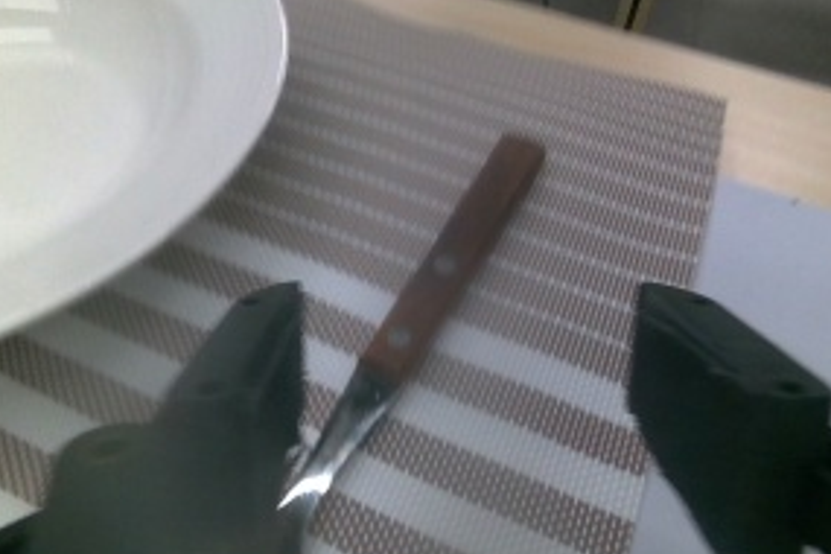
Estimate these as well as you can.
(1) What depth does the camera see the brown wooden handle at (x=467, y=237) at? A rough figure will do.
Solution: It's about 18 centimetres away.
